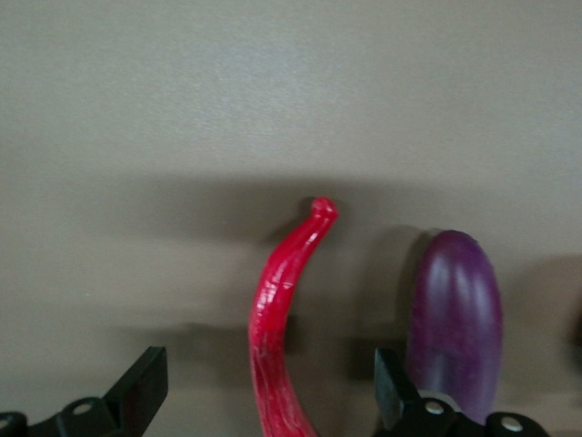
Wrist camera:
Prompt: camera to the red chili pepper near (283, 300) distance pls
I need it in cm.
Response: approx. 16.0 cm

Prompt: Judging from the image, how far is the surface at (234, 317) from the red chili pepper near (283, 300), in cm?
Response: approx. 3.2 cm

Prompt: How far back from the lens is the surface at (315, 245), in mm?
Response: approx. 162 mm

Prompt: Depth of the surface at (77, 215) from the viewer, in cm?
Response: approx. 16.1 cm

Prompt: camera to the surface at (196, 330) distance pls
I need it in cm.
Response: approx. 17.6 cm

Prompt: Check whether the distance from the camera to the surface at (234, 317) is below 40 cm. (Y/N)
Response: Y

